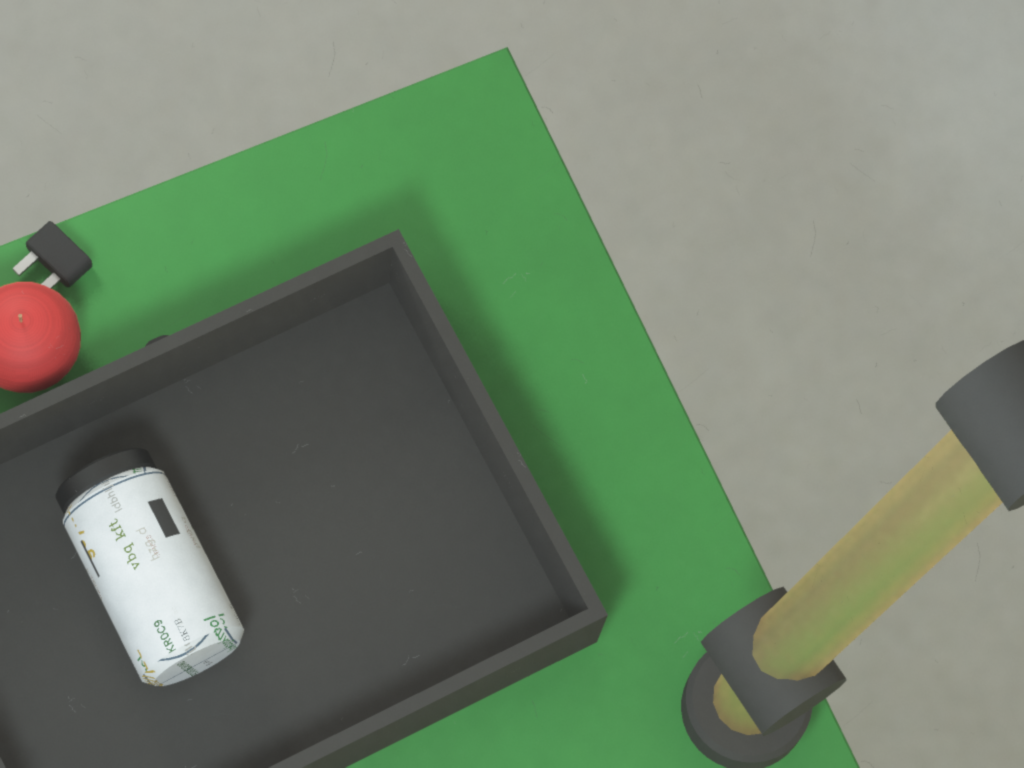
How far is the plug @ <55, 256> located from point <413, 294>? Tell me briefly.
Straight-line distance, the plug @ <55, 256> to point <413, 294>: 0.8 feet.

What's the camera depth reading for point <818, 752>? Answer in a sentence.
Along the camera's viewing axis, point <818, 752> is 7.2 feet out.

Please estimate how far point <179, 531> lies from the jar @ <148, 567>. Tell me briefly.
Straight-line distance, point <179, 531> to the jar @ <148, 567>: 0.1 feet.

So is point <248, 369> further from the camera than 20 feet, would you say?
no

